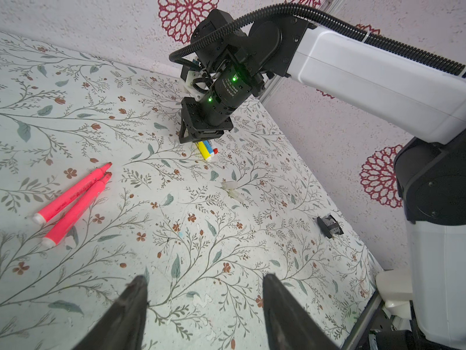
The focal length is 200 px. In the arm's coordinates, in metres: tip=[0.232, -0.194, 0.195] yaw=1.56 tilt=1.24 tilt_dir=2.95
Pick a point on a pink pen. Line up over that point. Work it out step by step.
Pink pen: pixel (53, 208)
Spot straight below the gripper: (123, 330)
Offset right in the image ≈ -0.116 m
Offset up in the image ≈ 0.109 m
Image right, in the arm's axes = (cos(yaw), sin(yaw)) = (cos(1.56), sin(1.56)) = (0.011, 1.000)
Image up, in the arm's axes = (-sin(yaw), cos(yaw)) = (-1.000, 0.011)
Move = offset right · image right + offset up · image up = -0.116 · (0.011, 1.000) + 0.109 · (-1.000, 0.011) = (-0.110, -0.115) m
New position = tip + move = (0.232, -0.194) + (-0.110, -0.115) = (0.122, -0.309) m
Length of the move = √((-0.110)² + (-0.115)²) = 0.159 m
Lined up before moving (within 0.02 m)? 0.159 ≥ 0.02, so no
